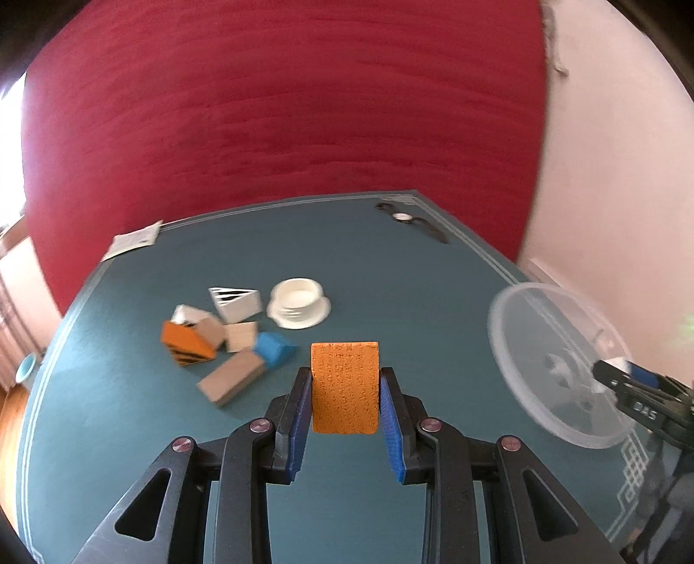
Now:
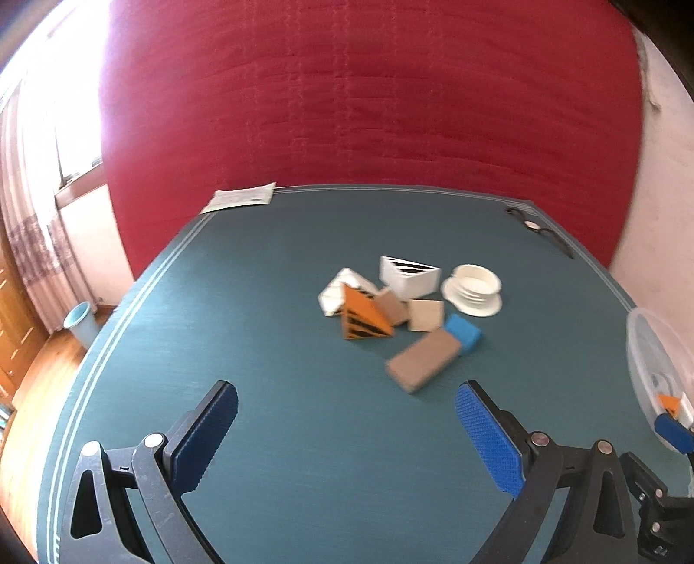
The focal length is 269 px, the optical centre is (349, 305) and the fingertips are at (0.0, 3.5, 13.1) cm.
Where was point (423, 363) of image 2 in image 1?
[226, 381]
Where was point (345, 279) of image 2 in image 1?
[176, 315]
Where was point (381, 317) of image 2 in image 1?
[201, 344]
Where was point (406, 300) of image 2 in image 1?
[225, 325]
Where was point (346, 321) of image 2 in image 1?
[170, 352]
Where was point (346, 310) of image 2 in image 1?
[166, 344]
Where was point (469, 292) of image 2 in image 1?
[284, 308]
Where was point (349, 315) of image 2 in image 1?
[170, 348]
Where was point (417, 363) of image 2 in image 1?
[222, 382]
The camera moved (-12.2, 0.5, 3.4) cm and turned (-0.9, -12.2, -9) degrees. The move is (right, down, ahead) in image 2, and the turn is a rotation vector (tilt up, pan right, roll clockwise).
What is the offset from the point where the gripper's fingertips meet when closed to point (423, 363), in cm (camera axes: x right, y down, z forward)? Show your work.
Same point in image 1: (226, 381)
Lens distortion: too large to triangulate
Depth ~ 18.7 cm
Right of the camera ~ 5.4 cm
Down from the camera ~ 4.3 cm
Offset = (right, down, depth) - fingertips = (5.4, 4.3, 18.7) - (0.0, 3.5, 13.1) = (5.4, 0.8, 5.6) cm
Between the fingers? no
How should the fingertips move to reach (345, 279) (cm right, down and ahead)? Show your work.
Same point in image 1: (176, 315)
Lens distortion: too large to triangulate
Depth ~ 24.3 cm
Right of the camera = (x - centre x) * depth / focal length = (345 - 349) * 24.3 / 269 = -0.4 cm
Down from the camera = (y - centre y) * depth / focal length = (279 - 305) * 24.3 / 269 = -2.3 cm
Offset = (right, down, depth) - fingertips = (-0.4, -2.3, 24.3) - (0.0, 3.5, 13.1) = (-0.4, -5.8, 11.2) cm
Between the fingers? no
